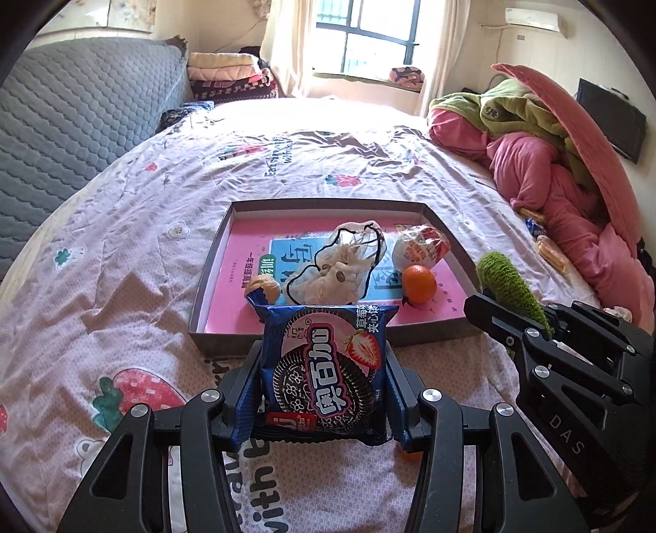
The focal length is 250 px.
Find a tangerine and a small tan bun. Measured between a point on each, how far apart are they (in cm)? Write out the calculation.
Tangerine: at (417, 283), depth ~ 24.0 cm
Small tan bun: at (263, 287), depth ~ 23.0 cm
Difference across the image ~ 15.0 cm
Depth difference = 24.0 - 23.0 = 1.0 cm
Total distance = sqrt(difference across the image**2 + depth difference**2) = sqrt(15.0**2 + 1.0**2) = 15.0 cm
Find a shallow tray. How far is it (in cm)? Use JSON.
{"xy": [213, 254], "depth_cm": 26.6}
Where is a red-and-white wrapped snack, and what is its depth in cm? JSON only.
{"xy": [420, 248], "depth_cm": 26.1}
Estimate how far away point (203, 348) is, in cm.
19.6
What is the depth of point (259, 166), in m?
0.480
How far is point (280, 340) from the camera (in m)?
0.094
